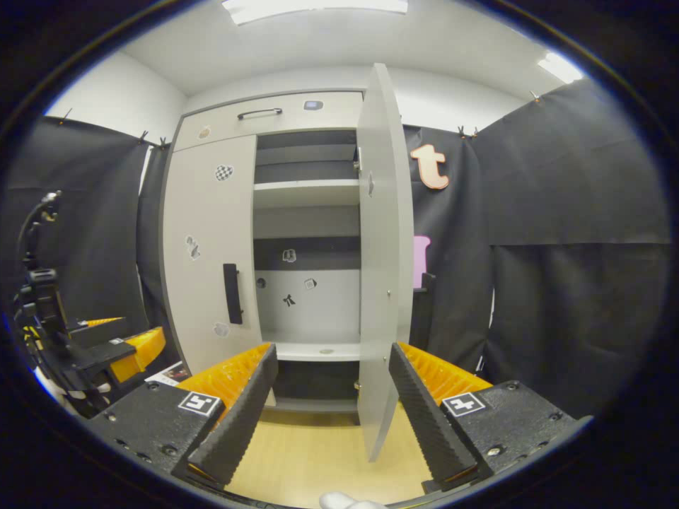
Q: I need the actual distance from pixel <262, 389> to pixel <444, 230>, not the on-screen one. (Unit: centimeters)
A: about 110.5 cm
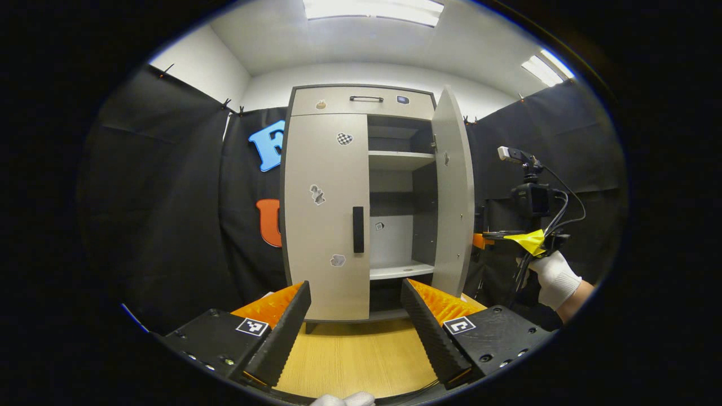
Q: I need the actual distance from pixel <436, 212> to pixel <204, 195>, not the on-screen one. (Unit: centimeters)
A: about 107.5 cm
